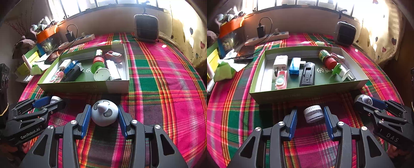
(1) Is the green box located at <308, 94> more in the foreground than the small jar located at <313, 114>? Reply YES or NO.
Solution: NO
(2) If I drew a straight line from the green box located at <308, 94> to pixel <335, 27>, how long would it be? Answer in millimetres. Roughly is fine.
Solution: approximately 390 millimeters
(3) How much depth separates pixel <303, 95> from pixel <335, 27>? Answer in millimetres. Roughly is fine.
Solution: approximately 177 millimeters
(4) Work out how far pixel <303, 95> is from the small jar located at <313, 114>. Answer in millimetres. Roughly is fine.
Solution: approximately 38 millimeters
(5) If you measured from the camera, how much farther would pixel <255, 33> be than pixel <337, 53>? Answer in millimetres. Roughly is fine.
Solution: approximately 124 millimeters
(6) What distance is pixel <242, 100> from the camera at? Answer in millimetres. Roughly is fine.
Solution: approximately 121 millimeters
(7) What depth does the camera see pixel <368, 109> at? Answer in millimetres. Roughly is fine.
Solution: approximately 104 millimeters
